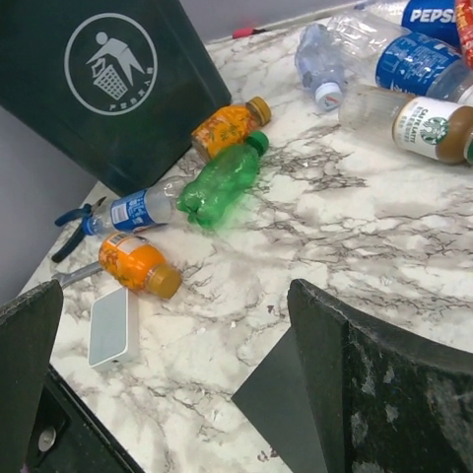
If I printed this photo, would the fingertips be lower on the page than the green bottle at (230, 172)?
Yes

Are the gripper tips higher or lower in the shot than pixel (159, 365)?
Higher

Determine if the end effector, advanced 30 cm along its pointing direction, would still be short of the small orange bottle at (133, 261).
No

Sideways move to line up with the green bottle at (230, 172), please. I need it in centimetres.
6.2 cm to the right

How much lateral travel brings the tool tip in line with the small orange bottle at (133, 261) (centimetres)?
6.3 cm to the left

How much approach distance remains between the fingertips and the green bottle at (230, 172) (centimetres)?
30.8 cm

